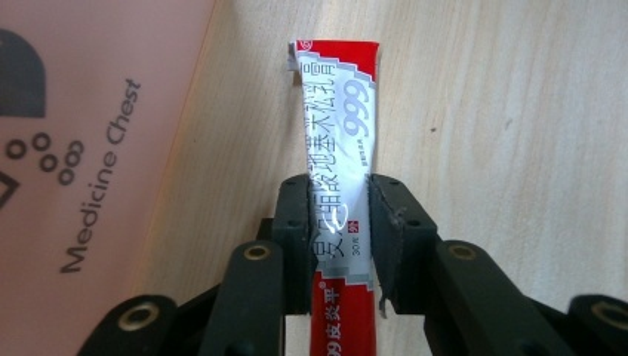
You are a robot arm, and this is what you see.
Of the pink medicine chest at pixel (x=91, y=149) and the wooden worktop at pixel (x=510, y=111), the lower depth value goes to the pink medicine chest.
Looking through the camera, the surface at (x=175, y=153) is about 0.126 meters away.
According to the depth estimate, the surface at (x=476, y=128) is 0.118 meters from the camera.
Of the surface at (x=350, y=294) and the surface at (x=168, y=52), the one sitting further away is the surface at (x=168, y=52).
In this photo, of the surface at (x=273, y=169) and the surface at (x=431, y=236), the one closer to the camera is the surface at (x=431, y=236).
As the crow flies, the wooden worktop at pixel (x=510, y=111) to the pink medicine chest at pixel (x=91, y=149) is 0.137 meters.
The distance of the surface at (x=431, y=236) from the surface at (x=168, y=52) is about 0.101 meters.
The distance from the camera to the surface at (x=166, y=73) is 0.110 meters.
